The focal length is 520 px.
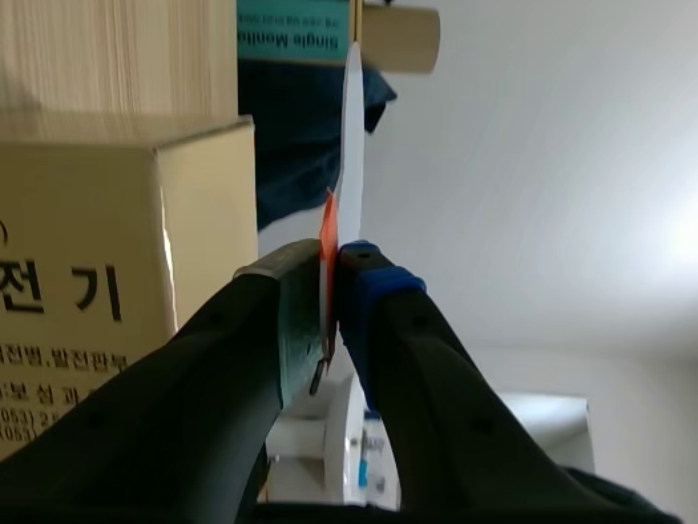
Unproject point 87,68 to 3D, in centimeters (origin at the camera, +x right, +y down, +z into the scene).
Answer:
(-14.6, -10.8, 29.4)

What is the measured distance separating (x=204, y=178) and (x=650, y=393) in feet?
8.899

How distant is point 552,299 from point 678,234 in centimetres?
58.9

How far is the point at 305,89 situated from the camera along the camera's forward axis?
1.845 ft

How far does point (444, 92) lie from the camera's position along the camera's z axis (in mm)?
1234

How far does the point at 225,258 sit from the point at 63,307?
68 mm

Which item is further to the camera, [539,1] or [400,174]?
[400,174]

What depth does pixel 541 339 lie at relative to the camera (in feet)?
7.893

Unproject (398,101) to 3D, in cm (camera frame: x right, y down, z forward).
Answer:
(12.3, -40.1, 128.4)

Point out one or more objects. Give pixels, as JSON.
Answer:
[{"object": "paddle", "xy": [351, 131]}]

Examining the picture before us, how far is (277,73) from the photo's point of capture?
0.555m

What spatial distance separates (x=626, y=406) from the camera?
7.782 ft

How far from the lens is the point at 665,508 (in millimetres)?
2180

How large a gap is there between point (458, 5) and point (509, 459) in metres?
1.136

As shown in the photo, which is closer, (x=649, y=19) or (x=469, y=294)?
(x=649, y=19)

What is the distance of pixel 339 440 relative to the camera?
7.107ft

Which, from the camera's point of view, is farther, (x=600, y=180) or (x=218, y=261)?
(x=600, y=180)

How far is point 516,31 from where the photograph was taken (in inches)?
41.67
